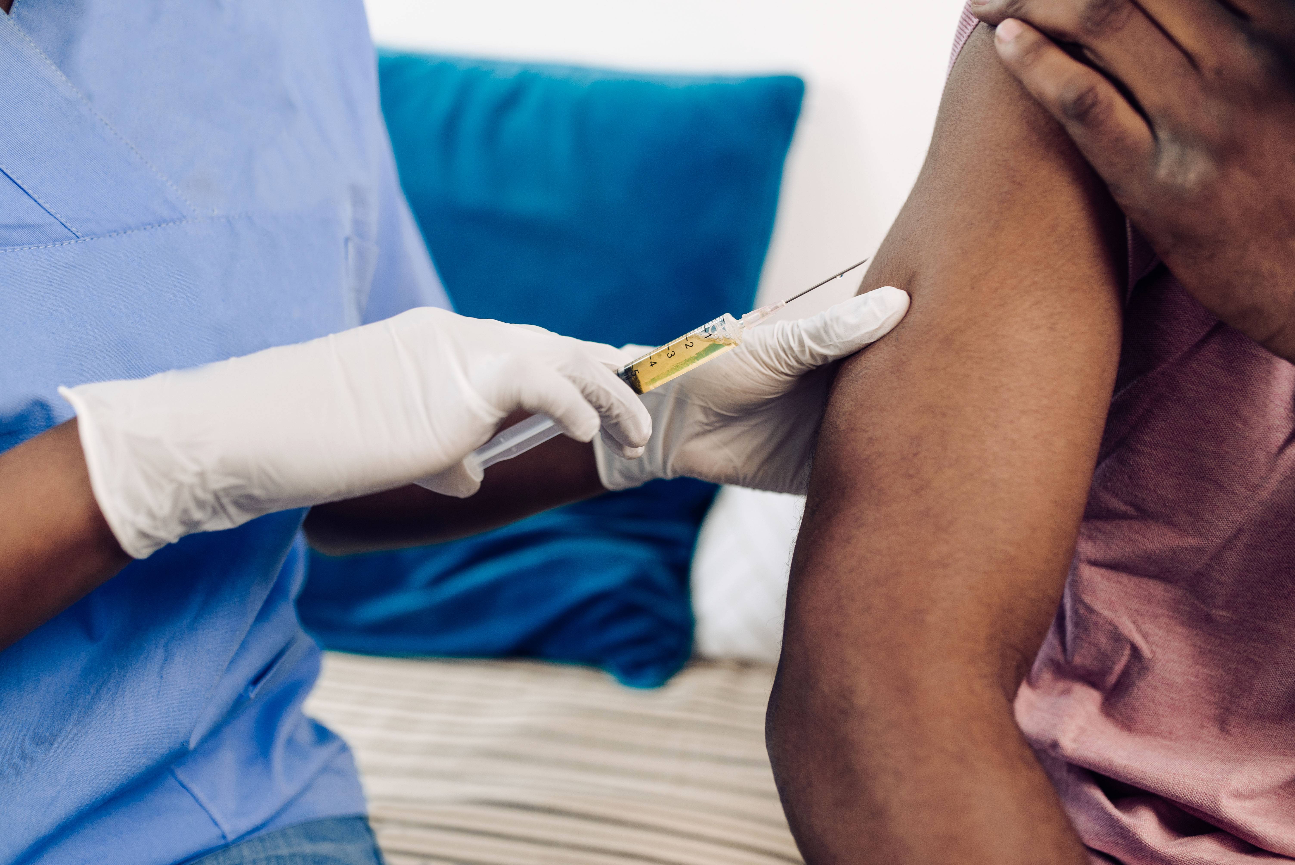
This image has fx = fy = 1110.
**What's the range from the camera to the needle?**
Close to 436 mm.

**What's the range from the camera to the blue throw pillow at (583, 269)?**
Close to 772 mm.

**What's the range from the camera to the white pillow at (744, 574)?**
Close to 736 mm.

